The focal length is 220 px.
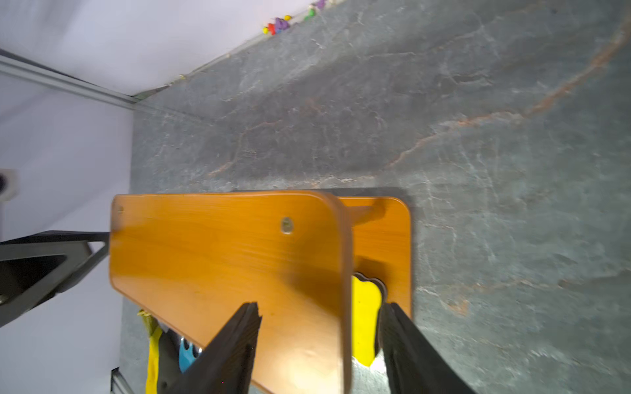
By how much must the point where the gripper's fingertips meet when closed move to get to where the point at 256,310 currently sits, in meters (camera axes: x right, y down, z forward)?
(-0.027, -0.002, 0.001)

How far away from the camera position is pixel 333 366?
0.095 metres

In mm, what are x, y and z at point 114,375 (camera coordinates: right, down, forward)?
(-557, 472, 609)

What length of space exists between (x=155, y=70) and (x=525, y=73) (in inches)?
25.00

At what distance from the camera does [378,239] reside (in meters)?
0.222

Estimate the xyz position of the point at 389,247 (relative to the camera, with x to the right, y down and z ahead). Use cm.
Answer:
(7.1, 5.1, 21.6)

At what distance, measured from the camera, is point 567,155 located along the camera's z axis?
0.522 feet

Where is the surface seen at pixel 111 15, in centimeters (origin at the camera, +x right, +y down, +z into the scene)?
(-33.2, -26.5, 35.6)

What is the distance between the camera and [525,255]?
169 mm

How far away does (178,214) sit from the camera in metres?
0.172

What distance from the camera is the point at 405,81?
0.223m

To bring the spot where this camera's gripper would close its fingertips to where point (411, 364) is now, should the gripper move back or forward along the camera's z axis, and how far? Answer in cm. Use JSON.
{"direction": "back", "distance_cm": 2.4}

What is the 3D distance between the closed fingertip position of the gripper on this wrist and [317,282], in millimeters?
13

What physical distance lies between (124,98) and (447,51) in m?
0.783

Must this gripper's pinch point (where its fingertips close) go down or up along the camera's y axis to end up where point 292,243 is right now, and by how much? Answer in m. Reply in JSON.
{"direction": "up", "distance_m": 0.027}

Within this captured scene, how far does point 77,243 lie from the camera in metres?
0.224

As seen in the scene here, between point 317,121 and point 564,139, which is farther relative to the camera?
point 317,121

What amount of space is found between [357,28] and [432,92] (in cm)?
11.7

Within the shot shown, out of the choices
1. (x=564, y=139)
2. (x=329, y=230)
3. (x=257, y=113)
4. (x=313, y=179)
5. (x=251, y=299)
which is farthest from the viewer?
(x=257, y=113)

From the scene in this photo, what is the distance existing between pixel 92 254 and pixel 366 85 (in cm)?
33.9

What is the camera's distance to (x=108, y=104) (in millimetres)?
599

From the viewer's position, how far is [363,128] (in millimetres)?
245

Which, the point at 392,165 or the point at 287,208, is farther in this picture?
the point at 392,165

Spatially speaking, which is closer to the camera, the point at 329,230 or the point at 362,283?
the point at 329,230

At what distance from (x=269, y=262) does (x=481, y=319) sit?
183 mm

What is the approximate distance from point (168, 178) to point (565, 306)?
61.7 centimetres

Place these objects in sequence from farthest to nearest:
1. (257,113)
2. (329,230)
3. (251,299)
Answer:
(257,113)
(251,299)
(329,230)
